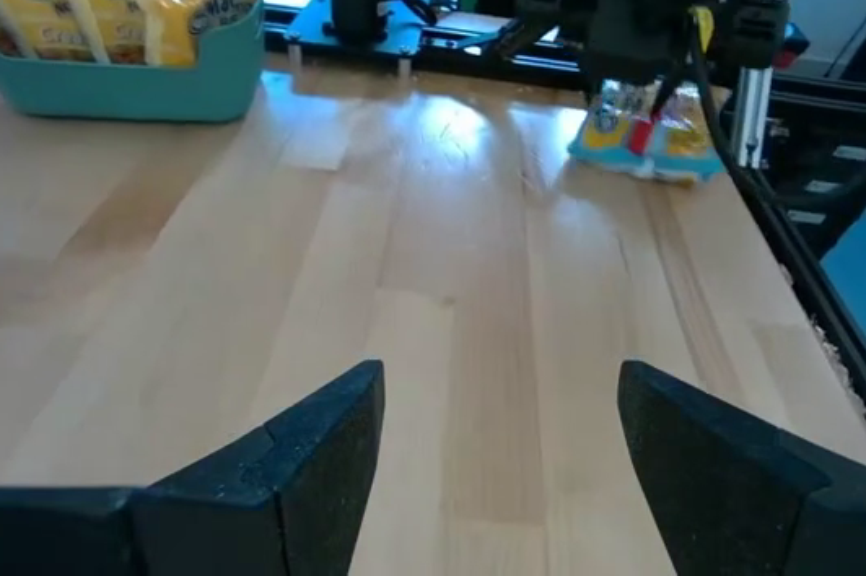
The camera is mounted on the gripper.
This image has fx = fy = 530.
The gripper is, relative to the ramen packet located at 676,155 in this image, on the left.
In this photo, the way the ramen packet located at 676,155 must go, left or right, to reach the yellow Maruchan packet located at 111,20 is left.
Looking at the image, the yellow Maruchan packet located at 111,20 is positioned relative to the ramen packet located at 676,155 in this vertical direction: up.
